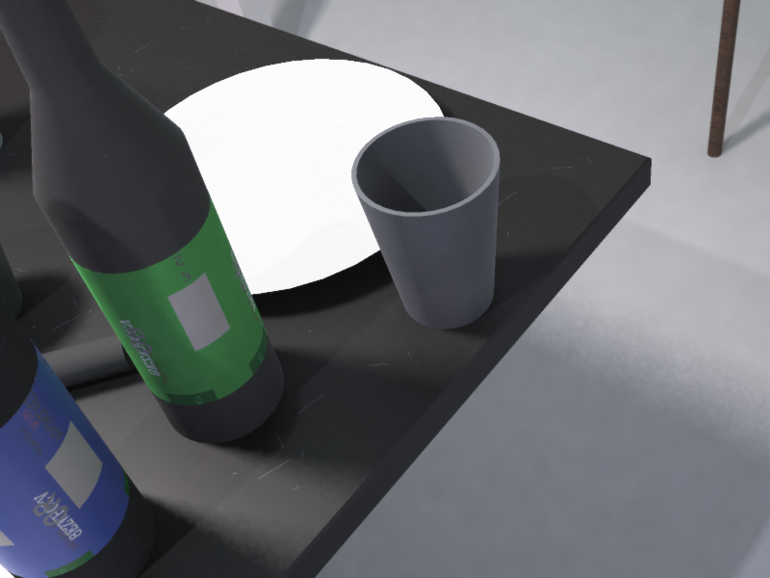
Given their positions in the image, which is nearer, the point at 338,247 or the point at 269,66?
the point at 338,247

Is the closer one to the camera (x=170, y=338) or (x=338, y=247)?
(x=170, y=338)

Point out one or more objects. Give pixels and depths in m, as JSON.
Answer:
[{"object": "cup", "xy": [440, 242], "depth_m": 0.513}]

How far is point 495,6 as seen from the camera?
2388 millimetres

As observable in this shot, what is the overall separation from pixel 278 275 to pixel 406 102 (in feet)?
0.621

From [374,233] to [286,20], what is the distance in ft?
6.920

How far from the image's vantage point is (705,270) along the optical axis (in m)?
1.694

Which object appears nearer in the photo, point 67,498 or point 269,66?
point 67,498

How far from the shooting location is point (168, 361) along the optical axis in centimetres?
49.7

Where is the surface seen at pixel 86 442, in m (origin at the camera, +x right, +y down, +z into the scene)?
(-0.144, 0.074, 0.450)

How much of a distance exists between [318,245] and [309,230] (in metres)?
0.020

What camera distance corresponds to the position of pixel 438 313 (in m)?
0.570

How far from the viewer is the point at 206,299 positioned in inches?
18.81

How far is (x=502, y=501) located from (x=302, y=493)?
0.985 meters

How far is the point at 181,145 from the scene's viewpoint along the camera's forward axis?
439mm

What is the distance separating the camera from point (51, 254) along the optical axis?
0.696m

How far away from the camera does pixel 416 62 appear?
2.283m

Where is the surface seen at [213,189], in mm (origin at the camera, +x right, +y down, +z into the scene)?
(-131, -76, 709)
